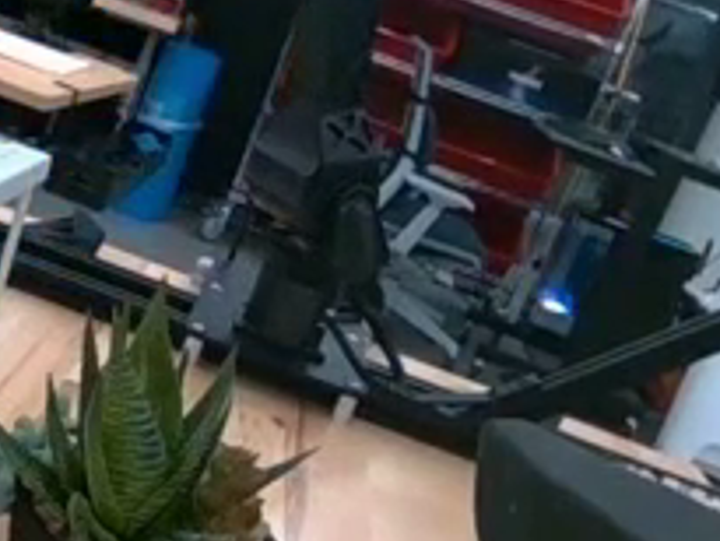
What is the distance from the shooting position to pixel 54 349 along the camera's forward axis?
677 mm

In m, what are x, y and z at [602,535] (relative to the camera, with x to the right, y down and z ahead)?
(0.017, 0.020, 0.089)

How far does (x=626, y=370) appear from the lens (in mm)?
776

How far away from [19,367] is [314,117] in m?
0.24

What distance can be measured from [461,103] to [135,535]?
361.1 centimetres

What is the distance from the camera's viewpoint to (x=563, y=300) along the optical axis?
396.8 cm

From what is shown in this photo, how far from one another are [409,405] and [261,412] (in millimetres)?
116

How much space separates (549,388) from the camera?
0.78 m

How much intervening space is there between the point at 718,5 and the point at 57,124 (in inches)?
107.16

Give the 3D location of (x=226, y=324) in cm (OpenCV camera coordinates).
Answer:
(-9.3, 3.7, 77.2)

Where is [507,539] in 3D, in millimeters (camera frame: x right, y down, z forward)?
(12, 23, 103)

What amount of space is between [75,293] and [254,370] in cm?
13.4

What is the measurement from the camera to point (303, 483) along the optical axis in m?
0.64

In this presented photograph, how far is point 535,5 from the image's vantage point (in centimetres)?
382.5

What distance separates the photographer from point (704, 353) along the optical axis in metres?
0.77

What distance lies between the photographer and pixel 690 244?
13.288 ft

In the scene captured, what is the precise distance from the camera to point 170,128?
11.143 ft

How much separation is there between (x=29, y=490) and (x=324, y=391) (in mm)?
409
